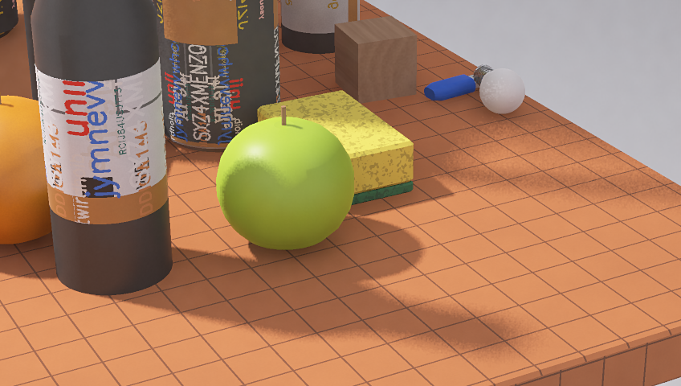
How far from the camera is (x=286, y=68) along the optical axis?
3.515 feet

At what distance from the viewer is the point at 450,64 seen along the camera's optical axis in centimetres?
107.5

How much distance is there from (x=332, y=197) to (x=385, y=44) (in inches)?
8.83

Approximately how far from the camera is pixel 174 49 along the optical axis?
3.030ft

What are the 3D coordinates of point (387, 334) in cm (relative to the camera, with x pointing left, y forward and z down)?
(-2.2, 75.5, 6.7)

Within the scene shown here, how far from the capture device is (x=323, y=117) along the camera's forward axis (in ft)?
3.00

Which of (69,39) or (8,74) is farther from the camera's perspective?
(8,74)

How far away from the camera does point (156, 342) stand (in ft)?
2.46

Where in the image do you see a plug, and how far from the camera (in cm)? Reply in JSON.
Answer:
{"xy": [450, 88], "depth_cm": 101.4}

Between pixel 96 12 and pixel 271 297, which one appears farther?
pixel 271 297

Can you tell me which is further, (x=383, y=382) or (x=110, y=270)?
(x=110, y=270)

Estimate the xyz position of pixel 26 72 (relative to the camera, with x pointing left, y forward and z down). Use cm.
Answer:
(20.7, 104.4, -7.9)

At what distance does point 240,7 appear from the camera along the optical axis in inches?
35.77

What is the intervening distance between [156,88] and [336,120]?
0.17m

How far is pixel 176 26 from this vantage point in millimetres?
916

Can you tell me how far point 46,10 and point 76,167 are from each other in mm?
78

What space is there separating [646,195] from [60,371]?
351 millimetres

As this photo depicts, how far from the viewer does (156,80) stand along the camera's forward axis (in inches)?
30.16

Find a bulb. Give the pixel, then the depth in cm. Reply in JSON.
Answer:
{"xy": [499, 88], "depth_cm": 97.9}
